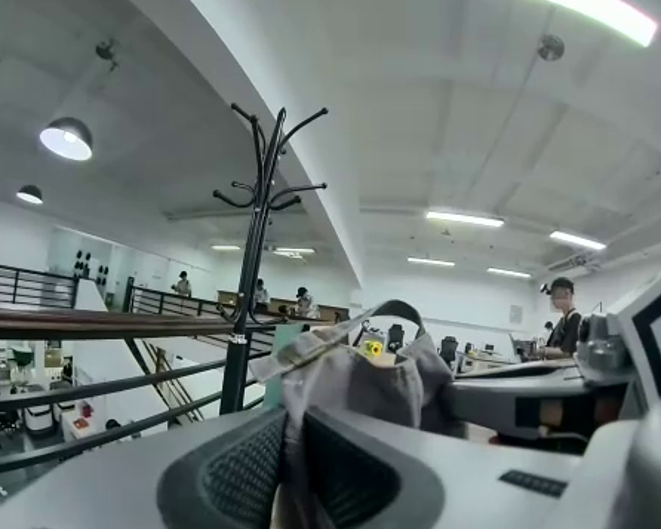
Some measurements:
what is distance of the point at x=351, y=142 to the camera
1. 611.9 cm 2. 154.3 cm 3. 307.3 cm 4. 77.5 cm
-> 3
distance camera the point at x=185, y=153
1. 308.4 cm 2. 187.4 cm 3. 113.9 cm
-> 1
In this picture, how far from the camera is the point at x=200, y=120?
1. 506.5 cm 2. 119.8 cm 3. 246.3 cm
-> 3
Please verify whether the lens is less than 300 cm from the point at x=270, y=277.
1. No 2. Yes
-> 1
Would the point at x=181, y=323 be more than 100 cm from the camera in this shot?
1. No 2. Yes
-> 1
